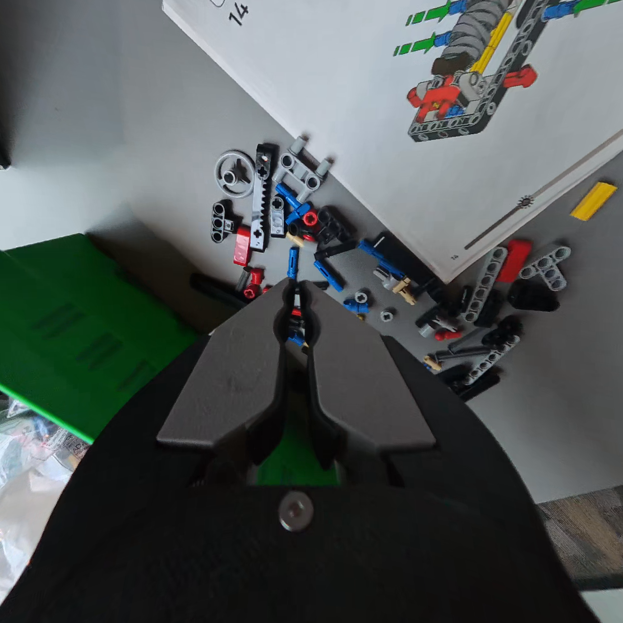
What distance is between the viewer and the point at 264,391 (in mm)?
76

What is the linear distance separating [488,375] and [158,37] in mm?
262

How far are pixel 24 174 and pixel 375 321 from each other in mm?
233

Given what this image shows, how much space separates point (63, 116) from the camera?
147 millimetres

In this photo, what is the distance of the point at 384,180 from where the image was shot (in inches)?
5.85

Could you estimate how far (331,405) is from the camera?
0.241 ft

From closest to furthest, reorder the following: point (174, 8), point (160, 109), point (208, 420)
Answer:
point (208, 420)
point (174, 8)
point (160, 109)

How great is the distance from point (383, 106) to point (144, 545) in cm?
16.8

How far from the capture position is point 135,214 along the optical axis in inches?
6.75

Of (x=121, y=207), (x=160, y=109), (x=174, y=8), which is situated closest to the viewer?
(x=174, y=8)

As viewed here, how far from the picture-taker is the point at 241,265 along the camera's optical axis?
0.175m

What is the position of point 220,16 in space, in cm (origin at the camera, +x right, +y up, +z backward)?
(-3.9, 12.6, -12.2)

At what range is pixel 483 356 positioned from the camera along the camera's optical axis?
196 mm

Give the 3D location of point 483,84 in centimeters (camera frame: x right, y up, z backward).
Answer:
(7.2, 9.6, -12.5)

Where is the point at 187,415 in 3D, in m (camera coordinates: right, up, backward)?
(-0.030, -0.025, -0.069)

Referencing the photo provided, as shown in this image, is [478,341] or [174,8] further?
[478,341]

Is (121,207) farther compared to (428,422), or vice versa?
(121,207)

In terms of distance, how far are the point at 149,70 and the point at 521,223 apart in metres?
0.198

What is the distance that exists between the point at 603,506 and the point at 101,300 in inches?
87.33

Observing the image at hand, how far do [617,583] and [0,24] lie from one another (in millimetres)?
2972

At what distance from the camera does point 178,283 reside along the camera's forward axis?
7.63 inches

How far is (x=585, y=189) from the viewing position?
14.4 centimetres
